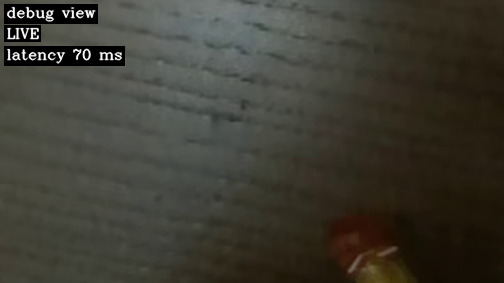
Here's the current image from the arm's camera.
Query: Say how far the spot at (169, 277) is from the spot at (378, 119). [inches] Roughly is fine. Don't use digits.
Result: two inches
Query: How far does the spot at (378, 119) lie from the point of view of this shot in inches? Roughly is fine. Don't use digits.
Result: four inches
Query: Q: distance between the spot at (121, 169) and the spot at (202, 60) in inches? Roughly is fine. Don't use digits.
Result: one inch
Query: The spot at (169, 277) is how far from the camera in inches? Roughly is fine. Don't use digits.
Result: four inches
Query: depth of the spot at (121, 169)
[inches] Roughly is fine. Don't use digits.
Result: four inches
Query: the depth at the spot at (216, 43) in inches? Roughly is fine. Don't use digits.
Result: four inches
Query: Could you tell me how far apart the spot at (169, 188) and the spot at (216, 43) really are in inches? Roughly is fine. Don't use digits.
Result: one inch
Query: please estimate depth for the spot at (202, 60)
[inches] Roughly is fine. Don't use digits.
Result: four inches
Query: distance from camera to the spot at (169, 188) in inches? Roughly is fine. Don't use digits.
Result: four inches
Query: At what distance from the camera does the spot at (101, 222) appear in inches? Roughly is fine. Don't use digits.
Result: five inches
